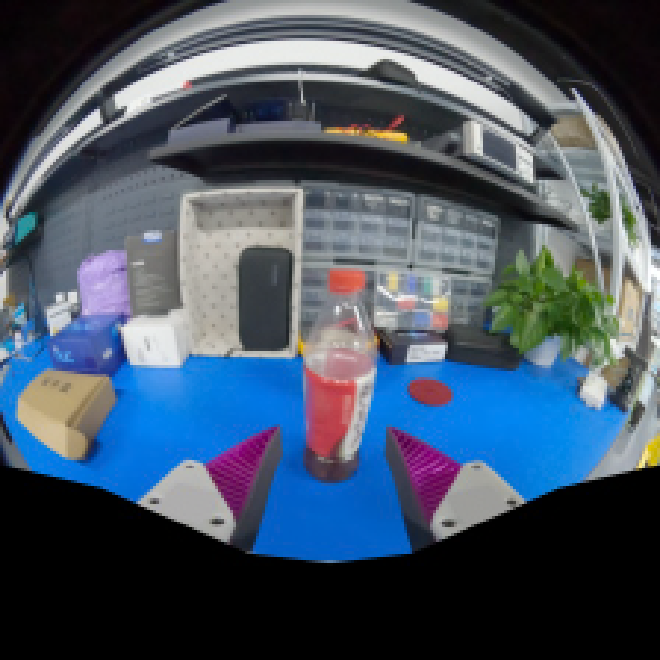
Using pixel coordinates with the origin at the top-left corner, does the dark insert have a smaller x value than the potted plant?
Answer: yes
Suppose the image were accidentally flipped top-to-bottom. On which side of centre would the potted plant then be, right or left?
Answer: right
